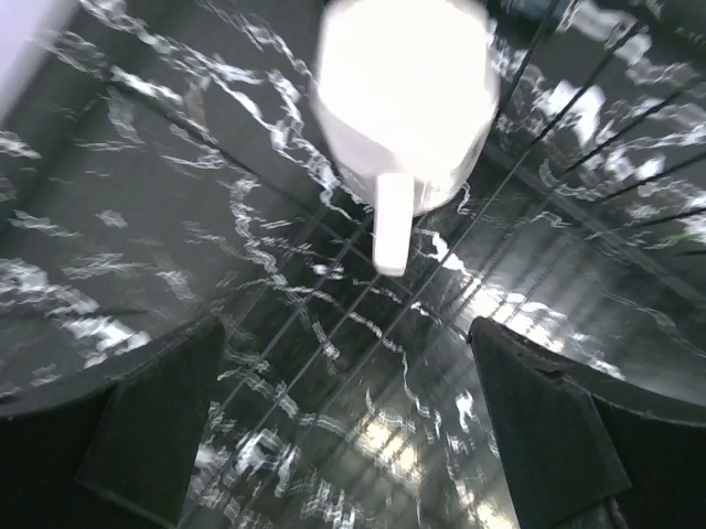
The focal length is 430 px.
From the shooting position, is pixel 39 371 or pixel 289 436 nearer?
pixel 289 436

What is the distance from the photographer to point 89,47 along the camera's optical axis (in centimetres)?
32.4

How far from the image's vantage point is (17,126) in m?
0.33

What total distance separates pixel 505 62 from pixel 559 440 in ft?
0.87

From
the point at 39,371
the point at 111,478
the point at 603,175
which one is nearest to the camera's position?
the point at 111,478

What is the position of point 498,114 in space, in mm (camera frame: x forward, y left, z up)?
(283, -95, 102)

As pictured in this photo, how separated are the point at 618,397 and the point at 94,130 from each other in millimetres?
370

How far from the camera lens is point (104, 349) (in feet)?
1.05

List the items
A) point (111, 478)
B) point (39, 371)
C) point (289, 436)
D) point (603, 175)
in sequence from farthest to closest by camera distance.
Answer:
1. point (39, 371)
2. point (289, 436)
3. point (603, 175)
4. point (111, 478)

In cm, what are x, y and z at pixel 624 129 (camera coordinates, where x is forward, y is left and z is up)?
(27.2, -17.3, 8.9)

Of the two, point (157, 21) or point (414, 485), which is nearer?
point (414, 485)

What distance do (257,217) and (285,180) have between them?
0.108 feet

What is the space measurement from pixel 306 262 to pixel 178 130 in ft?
0.45

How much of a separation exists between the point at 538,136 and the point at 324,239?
157 millimetres

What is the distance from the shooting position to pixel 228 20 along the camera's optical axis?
310 mm

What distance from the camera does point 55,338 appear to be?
0.33 meters

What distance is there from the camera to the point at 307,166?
30.0cm

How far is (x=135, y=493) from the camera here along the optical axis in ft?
0.30

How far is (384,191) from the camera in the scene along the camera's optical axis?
0.19 metres

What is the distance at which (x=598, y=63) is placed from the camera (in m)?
0.28

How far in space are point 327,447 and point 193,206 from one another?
0.20 meters

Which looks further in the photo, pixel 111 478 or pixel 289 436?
pixel 289 436

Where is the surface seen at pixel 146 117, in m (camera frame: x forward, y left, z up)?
(0.317, 0.155, 0.113)
